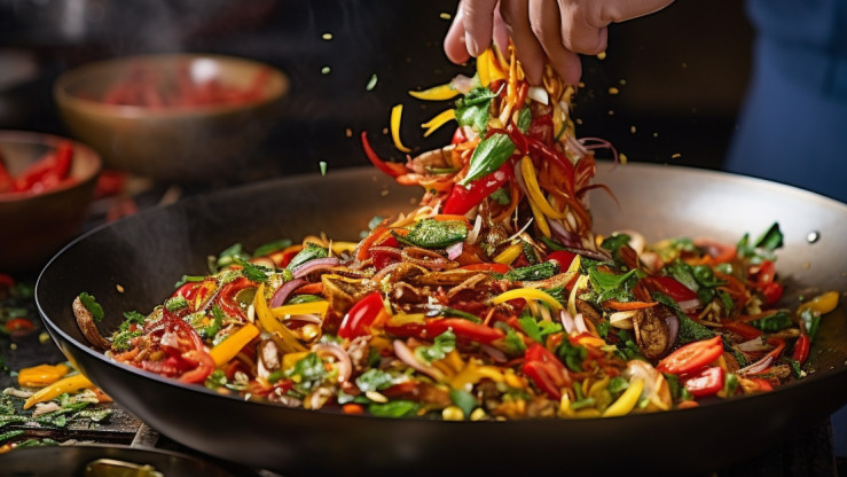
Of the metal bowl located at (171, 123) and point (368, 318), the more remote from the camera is the metal bowl located at (171, 123).
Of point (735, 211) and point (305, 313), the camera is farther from point (735, 211).
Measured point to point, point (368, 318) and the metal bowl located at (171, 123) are 0.401 m apart.
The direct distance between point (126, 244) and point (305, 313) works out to 0.154 m.
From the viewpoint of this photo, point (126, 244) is 0.835 m away.
